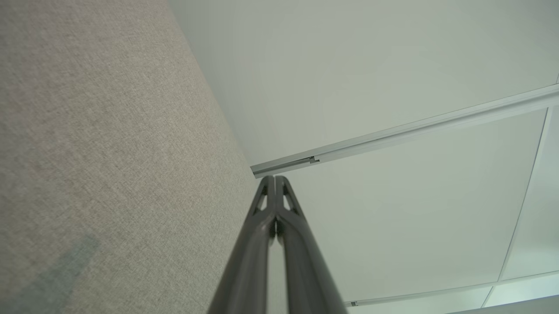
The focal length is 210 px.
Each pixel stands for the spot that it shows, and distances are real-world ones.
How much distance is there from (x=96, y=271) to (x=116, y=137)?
92 mm

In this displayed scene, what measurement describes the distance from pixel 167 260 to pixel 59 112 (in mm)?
132

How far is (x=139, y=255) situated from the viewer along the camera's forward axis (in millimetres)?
156

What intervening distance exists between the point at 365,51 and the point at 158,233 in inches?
22.73

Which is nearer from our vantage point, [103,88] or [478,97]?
[103,88]

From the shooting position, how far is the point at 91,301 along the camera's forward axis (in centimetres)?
12.1

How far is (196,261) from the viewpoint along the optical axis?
8.14 inches

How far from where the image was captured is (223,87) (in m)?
0.615

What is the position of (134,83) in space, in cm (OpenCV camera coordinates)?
(-12.7, -6.2, 19.0)

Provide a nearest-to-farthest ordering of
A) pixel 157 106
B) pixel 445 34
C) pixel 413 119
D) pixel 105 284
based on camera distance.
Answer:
1. pixel 105 284
2. pixel 157 106
3. pixel 445 34
4. pixel 413 119

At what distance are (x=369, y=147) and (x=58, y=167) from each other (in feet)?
2.212

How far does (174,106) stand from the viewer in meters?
0.235

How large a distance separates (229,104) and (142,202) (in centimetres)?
50.4

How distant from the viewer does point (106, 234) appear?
0.138 metres

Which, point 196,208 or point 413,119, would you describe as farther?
point 413,119

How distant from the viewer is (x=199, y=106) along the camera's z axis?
289 millimetres

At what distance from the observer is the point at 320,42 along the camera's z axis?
53.4 centimetres

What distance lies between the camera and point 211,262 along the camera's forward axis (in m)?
0.227

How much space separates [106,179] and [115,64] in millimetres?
99

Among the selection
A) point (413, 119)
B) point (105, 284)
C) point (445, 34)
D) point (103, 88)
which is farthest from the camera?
point (413, 119)

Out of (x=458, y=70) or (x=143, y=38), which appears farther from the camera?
(x=458, y=70)

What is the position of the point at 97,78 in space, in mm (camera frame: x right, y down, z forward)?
(-135, -56, 157)

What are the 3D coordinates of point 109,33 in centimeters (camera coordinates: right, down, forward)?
(-14.2, -10.1, 17.6)
